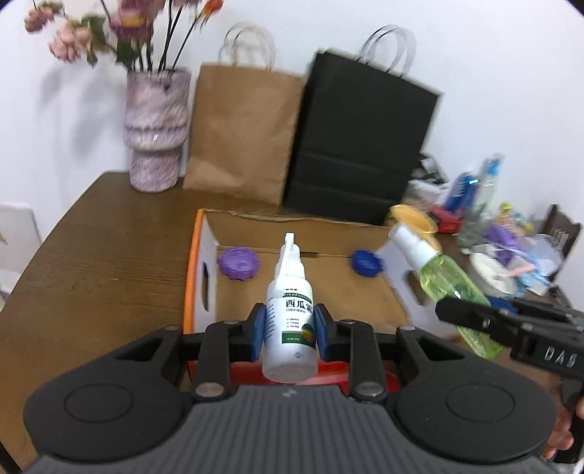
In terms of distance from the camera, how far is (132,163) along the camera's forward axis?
46.1 cm

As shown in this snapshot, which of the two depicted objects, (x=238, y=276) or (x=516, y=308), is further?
(x=238, y=276)

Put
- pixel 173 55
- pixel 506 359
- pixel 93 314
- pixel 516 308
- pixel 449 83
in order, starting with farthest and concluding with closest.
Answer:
pixel 449 83
pixel 173 55
pixel 506 359
pixel 93 314
pixel 516 308

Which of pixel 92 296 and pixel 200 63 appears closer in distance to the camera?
pixel 92 296

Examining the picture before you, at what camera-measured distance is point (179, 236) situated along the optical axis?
16.04 inches

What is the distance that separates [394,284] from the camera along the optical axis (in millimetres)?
421

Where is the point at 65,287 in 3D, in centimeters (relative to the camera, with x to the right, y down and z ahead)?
(-29.8, 5.9, 26.5)

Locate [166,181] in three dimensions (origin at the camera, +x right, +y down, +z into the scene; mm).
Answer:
(-247, -123, 496)

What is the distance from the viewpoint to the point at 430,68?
476 mm

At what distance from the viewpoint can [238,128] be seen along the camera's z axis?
480 millimetres

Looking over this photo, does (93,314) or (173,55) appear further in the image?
(173,55)

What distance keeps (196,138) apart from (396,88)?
39.9cm

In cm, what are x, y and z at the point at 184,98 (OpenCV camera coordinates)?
(-19.2, -26.1, 41.6)

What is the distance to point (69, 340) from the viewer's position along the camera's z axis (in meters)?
0.22

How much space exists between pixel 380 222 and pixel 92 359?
1.909 feet

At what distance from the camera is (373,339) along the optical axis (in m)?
0.09

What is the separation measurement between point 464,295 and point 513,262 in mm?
525

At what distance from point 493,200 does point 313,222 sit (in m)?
0.73

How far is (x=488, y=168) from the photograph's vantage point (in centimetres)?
62.0

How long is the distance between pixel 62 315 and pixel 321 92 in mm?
514

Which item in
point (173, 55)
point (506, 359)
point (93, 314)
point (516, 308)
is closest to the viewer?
point (516, 308)

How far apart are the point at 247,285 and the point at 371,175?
1.095ft

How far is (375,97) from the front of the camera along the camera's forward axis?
0.43m
